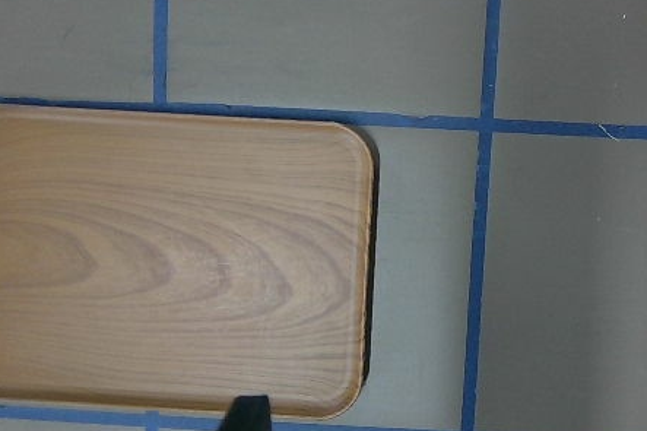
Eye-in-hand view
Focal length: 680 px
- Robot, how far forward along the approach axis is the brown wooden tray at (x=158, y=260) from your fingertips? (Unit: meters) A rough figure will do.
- 0.35 m.
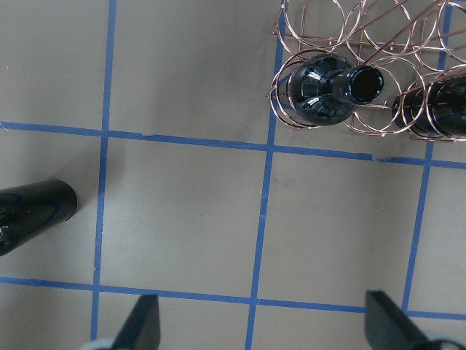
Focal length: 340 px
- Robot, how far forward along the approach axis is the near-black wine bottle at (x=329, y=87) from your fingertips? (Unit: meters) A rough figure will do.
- 0.14 m.
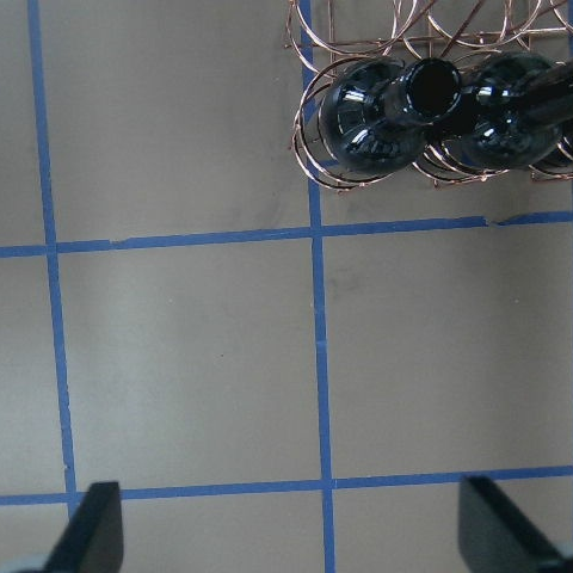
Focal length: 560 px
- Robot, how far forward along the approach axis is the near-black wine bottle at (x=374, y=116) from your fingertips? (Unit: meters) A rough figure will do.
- 0.17 m.
